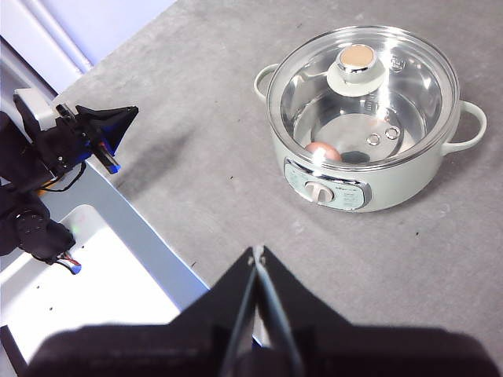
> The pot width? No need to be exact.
25 centimeters
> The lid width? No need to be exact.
24 centimeters
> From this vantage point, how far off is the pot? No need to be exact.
45 centimeters
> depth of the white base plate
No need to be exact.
55 centimeters
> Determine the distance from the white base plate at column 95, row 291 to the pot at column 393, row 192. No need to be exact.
46 centimeters
